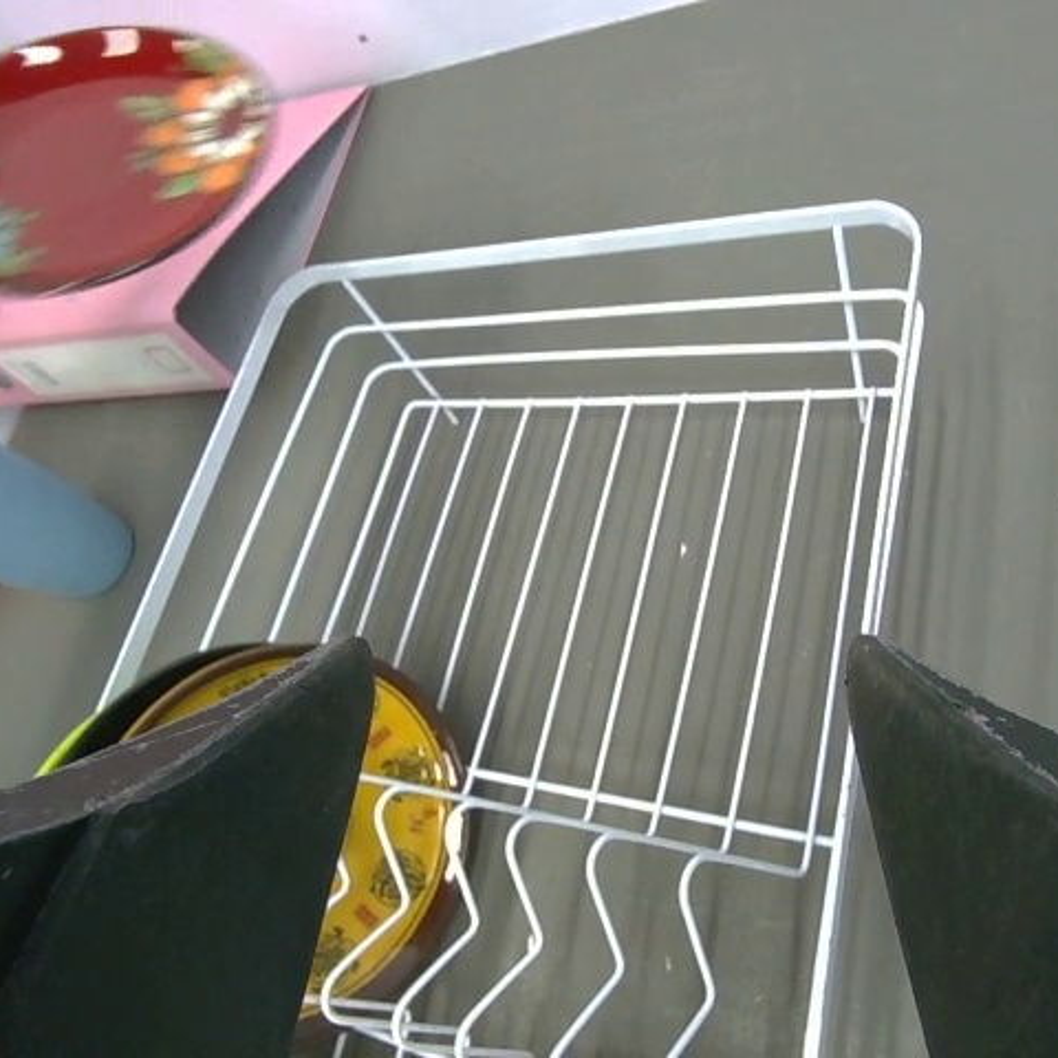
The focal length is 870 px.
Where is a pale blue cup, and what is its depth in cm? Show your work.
Position in the image: (5, 523)
Endpoints: (7, 584), (41, 467)
Size in the image = sqrt((41 - 7)^2 + (584 - 467)^2) = 122 px
Real size ≈ 7.3 cm
Depth = focal length * real size / size in the image = 870 * 7.3 / 122 = 52.1 cm
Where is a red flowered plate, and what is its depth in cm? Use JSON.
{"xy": [117, 137], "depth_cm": 38.0}
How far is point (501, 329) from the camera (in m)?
0.521
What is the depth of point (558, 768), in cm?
39.2
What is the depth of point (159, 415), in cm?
61.6
